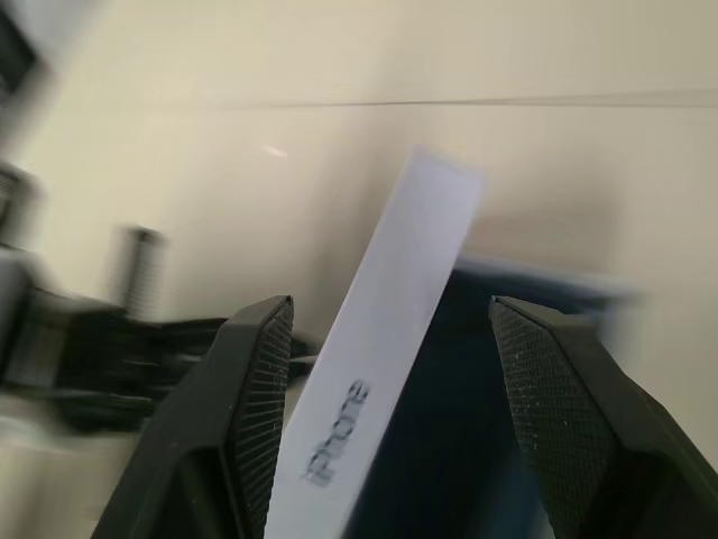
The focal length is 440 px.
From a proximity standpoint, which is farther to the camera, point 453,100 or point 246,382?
point 453,100

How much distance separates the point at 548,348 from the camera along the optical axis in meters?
0.07

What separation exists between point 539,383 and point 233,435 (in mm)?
53

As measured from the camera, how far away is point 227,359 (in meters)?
0.07

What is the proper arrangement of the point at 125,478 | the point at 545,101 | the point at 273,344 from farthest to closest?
the point at 545,101
the point at 273,344
the point at 125,478

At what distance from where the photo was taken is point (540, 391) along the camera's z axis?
7.8 cm

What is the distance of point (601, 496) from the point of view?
6.1 cm

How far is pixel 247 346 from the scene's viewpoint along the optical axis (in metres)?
0.07

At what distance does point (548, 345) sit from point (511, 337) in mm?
19

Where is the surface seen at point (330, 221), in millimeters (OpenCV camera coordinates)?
(-15, -30, 282)

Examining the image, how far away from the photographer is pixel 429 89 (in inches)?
11.25

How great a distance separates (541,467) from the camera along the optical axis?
0.08 m

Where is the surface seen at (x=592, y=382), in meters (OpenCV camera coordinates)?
(0.035, 0.017, 0.065)

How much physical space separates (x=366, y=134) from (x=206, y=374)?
0.25 m

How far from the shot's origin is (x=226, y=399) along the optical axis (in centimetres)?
6.2

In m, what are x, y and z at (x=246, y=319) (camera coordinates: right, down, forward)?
(-0.019, 0.009, 0.081)

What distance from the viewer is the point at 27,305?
0.16 m

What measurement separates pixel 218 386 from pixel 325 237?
0.712 ft

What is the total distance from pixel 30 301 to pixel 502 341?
169mm

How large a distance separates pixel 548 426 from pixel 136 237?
18.6 centimetres

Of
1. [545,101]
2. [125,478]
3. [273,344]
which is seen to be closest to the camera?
[125,478]
